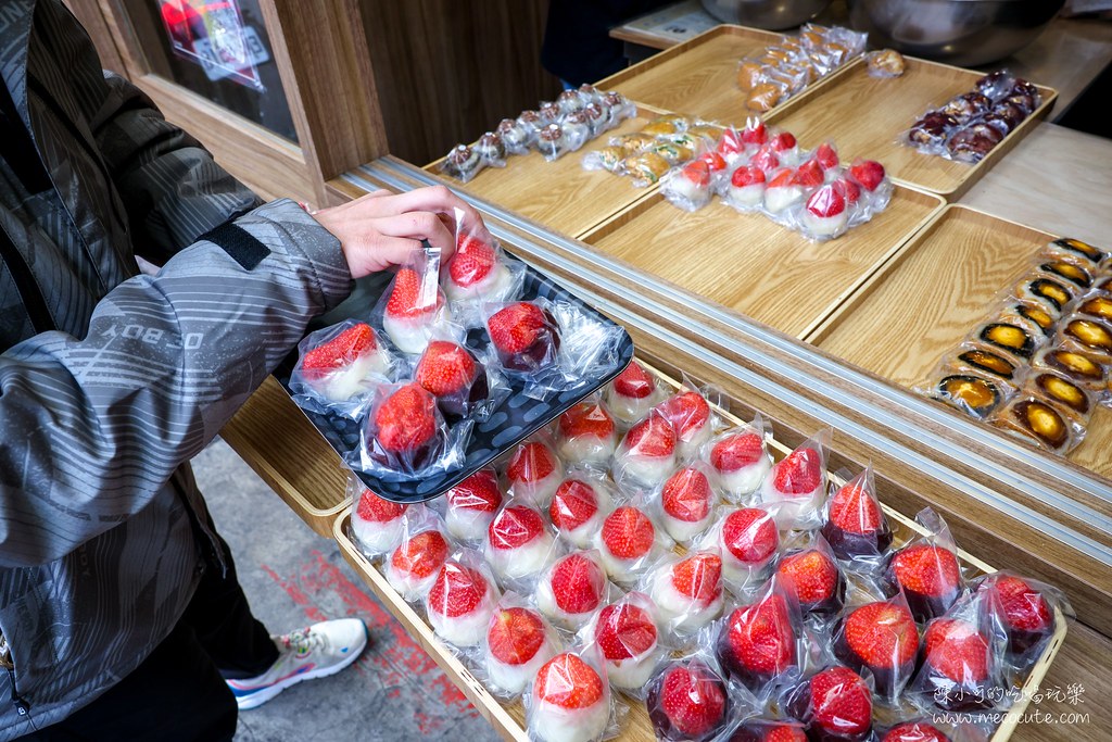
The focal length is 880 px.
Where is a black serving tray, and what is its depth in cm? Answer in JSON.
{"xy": [484, 429], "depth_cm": 60.5}
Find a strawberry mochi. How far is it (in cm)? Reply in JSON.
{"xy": [517, 648], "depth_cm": 55.2}
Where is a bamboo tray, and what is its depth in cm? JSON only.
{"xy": [758, 256], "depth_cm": 89.3}
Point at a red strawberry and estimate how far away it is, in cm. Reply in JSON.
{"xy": [758, 641], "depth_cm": 53.6}
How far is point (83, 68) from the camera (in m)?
0.676
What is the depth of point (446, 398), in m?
0.599
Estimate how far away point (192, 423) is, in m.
0.522
